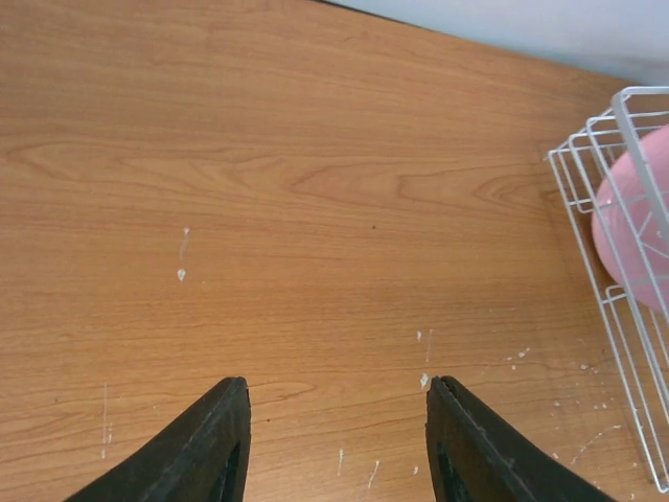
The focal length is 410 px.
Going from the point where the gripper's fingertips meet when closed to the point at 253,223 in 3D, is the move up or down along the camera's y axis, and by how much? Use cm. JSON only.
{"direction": "up", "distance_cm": 5.8}

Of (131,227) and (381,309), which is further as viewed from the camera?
(381,309)

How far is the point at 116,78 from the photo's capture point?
325 millimetres

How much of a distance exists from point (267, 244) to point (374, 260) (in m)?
0.097

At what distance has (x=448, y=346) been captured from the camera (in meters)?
0.370

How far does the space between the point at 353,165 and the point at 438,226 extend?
102mm

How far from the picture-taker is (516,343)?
39.7 centimetres

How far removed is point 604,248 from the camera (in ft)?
1.470

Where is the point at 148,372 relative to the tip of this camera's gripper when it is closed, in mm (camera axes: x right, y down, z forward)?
(-128, 49, 187)

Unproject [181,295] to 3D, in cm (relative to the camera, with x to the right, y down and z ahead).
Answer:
(-11.1, 3.2, 30.2)

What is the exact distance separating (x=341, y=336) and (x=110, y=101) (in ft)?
0.859

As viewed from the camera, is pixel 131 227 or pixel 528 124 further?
pixel 528 124

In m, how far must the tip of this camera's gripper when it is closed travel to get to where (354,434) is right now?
0.251

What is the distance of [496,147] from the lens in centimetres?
45.3

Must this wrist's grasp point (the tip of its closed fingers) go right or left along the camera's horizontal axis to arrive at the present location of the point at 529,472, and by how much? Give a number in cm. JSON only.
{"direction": "right", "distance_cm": 2.5}

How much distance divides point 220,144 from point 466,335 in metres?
0.278

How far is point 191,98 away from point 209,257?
13.8 centimetres

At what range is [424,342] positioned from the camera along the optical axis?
0.362 m

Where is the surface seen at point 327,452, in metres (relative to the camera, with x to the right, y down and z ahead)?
(-0.003, 0.153, 0.311)

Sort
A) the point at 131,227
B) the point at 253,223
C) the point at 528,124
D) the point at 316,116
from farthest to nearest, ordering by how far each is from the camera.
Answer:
the point at 528,124 > the point at 316,116 > the point at 253,223 > the point at 131,227

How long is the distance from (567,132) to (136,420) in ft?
1.803

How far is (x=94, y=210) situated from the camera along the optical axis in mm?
296

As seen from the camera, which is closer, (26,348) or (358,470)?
(26,348)

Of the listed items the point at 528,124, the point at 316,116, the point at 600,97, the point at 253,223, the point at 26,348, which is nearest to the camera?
the point at 26,348

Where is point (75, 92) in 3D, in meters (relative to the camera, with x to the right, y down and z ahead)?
(-0.197, -0.123, 0.312)

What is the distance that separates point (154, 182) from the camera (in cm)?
31.5

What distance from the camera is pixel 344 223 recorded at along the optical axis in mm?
364
